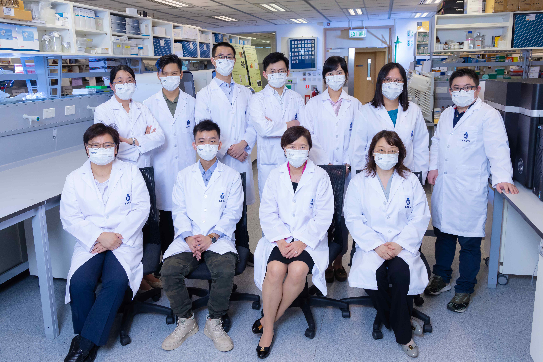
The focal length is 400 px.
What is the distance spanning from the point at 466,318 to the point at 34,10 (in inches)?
167

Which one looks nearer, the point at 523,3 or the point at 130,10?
the point at 523,3

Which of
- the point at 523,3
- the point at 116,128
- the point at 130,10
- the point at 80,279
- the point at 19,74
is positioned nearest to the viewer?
the point at 80,279

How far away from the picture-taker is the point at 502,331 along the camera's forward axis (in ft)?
6.53

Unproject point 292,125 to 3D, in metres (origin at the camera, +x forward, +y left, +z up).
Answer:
(2.54, -0.13, 0.35)

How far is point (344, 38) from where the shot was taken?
38.4ft

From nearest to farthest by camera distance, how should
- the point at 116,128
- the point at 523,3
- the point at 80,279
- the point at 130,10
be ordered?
the point at 80,279 < the point at 116,128 < the point at 523,3 < the point at 130,10

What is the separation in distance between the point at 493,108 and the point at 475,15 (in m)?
3.08

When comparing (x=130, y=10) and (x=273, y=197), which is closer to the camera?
(x=273, y=197)

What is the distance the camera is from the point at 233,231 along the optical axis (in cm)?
216

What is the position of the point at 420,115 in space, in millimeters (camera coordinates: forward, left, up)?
(2312, -858, 377)

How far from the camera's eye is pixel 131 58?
214 inches

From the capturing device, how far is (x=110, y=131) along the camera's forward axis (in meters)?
2.00

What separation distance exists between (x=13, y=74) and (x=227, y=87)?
7.65ft

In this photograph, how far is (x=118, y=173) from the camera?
203 centimetres

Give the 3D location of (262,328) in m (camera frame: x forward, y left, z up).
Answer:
(2.00, 0.05, -0.74)

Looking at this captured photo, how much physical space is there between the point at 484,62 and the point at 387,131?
315 cm

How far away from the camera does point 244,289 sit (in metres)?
2.49

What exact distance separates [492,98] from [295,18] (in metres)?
8.89

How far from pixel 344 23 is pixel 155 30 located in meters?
6.96

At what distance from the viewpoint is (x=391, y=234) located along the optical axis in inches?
77.1

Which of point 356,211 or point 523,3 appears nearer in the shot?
point 356,211

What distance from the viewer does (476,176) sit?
214 cm
